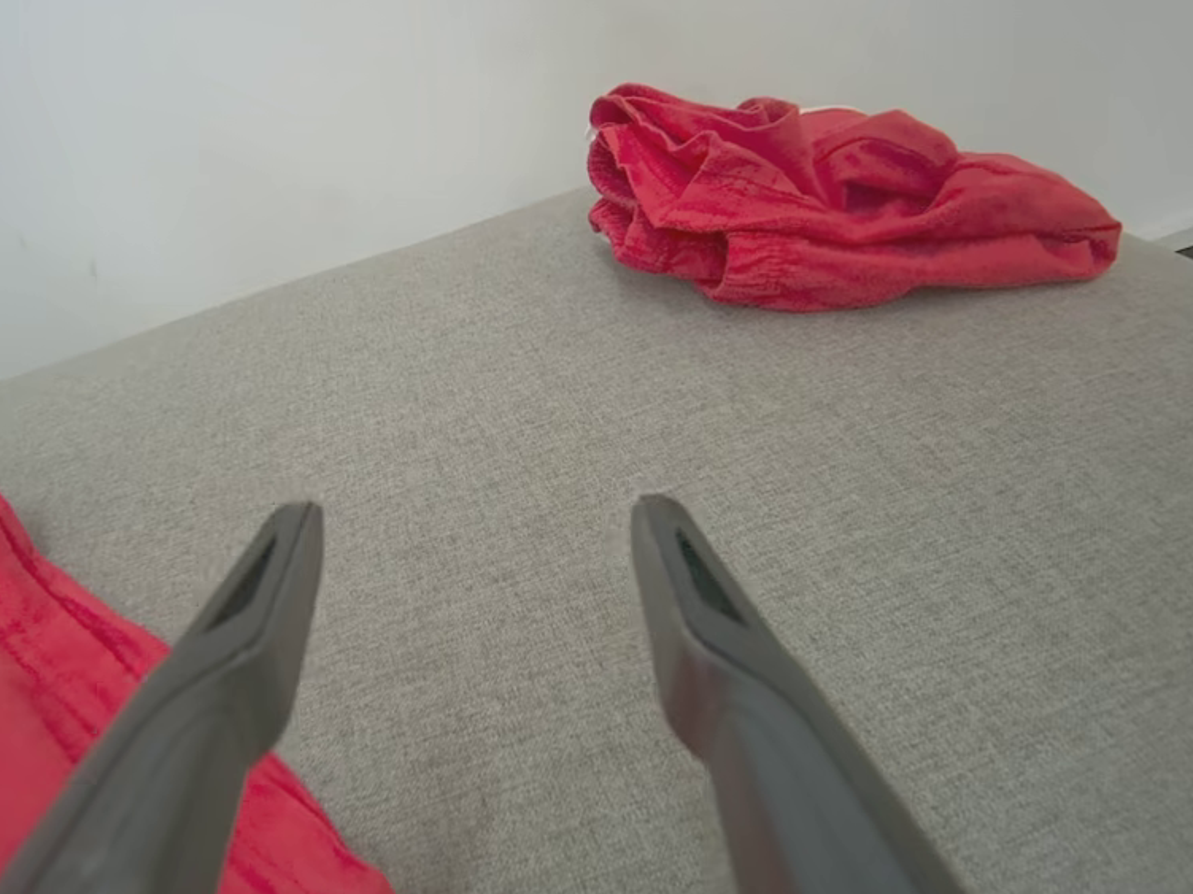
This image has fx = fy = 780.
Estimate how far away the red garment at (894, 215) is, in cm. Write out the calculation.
True span ~ 19.1 cm
Edges: (593, 185), (1119, 239)
Span in the image = sqrt((1119 - 593)**2 + (239 - 185)**2) = 529 px
Distance = focal length * true span / span in the image = 780 * 19.1 / 529 = 28.2 cm
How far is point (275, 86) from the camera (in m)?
0.519
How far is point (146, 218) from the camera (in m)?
0.546
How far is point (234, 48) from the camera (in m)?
0.502
